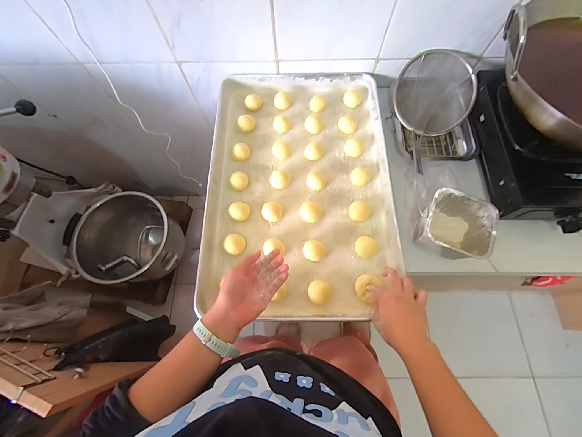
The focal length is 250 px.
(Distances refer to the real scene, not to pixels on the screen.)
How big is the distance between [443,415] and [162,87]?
0.90 m

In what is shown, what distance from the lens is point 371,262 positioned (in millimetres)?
524

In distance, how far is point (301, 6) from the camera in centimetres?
51.6

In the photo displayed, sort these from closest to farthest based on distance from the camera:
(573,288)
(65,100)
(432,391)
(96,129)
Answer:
1. (432,391)
2. (65,100)
3. (96,129)
4. (573,288)

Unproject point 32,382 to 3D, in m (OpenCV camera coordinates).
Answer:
(-0.474, 0.299, 0.456)

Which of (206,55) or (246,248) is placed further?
(206,55)

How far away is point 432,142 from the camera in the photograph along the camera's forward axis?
639 mm

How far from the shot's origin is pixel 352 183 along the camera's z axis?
0.59 metres

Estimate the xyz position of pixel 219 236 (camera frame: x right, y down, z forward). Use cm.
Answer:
(-15.4, 3.9, 53.6)

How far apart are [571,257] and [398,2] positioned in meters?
0.66

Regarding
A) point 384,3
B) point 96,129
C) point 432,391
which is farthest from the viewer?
point 96,129

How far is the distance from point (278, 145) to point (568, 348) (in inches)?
59.11

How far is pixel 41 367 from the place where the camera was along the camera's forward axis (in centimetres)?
49.8

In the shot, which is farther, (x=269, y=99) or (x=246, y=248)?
(x=269, y=99)

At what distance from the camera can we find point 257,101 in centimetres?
64.6

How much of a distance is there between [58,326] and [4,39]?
0.69 metres

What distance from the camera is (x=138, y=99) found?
71.0cm

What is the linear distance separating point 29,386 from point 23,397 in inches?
0.74

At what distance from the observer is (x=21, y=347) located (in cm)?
52.4

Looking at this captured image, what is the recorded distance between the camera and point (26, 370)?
47.4 centimetres

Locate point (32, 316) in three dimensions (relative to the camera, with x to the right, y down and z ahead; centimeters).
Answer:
(-58.9, 22.4, 56.9)

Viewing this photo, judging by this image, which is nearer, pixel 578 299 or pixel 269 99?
pixel 269 99

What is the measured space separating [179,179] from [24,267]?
0.78m
